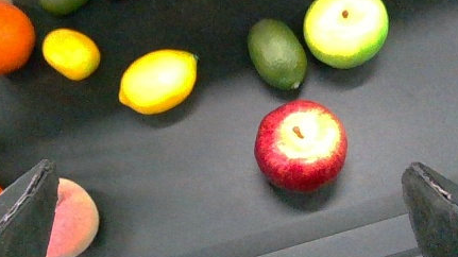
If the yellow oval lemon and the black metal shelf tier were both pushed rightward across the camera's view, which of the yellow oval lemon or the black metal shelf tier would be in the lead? the black metal shelf tier
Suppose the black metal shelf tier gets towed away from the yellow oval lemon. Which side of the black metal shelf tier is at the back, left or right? left
